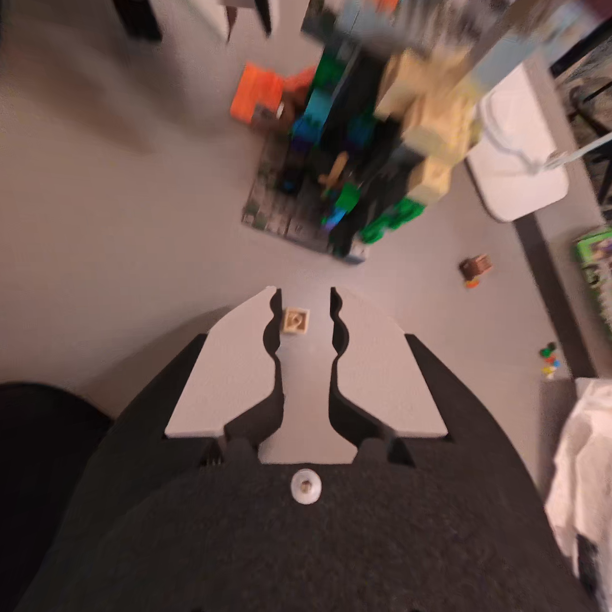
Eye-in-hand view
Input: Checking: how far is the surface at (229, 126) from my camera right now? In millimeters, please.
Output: ~193 mm
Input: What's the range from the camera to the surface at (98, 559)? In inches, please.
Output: ~1.6 in
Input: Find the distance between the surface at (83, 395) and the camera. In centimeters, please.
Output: ~14.3 cm
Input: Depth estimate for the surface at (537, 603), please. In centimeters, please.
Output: ~3.7 cm
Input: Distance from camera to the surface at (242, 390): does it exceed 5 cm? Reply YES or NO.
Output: YES
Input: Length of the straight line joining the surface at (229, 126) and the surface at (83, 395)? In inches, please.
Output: ~8.0 in
